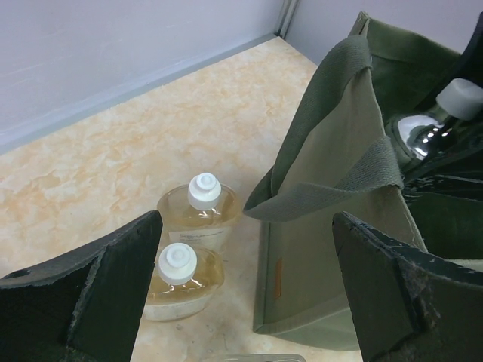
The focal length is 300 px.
The remaining forward travel before the fingers are even with the bag located at (336, 165) is 3in.
The distance between the lens and the white cap located at (178, 260) is 9in.
Measured sideways from the fingers, the position of the bag located at (336, 165) is 3in right.
